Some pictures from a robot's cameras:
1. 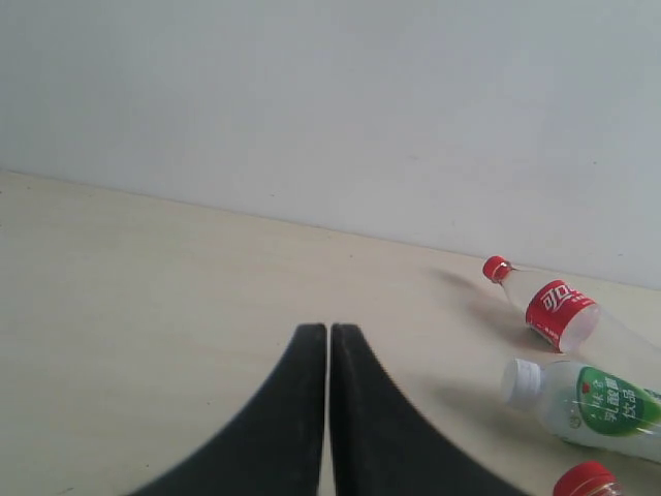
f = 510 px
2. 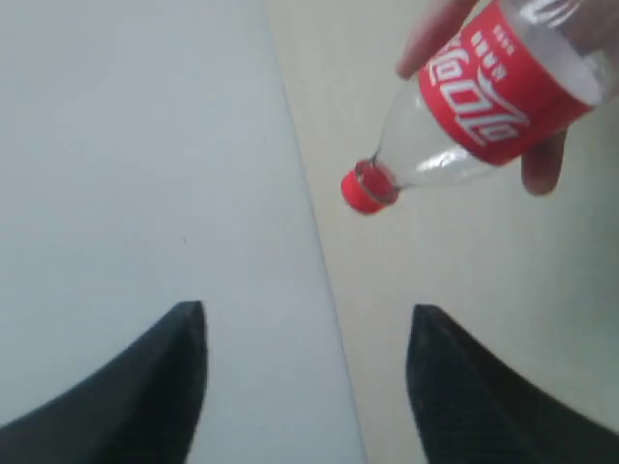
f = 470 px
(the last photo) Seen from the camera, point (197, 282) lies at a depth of fifty centimetres.
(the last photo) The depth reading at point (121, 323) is forty-five centimetres.
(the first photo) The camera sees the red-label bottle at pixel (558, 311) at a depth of fifty-three centimetres.
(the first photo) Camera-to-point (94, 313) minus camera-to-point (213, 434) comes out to nine centimetres.
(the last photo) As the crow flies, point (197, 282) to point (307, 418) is twenty-one centimetres.
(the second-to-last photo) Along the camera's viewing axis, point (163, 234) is sixty centimetres out.
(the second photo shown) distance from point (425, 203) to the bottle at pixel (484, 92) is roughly twenty-eight centimetres
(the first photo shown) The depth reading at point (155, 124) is sixty-three centimetres.
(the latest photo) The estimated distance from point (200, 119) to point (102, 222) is fifteen centimetres.
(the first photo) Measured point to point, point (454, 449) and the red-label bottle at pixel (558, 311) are fifty-one centimetres apart.
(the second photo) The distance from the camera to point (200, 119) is fifty-two centimetres.
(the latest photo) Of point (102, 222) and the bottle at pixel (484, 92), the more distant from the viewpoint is point (102, 222).
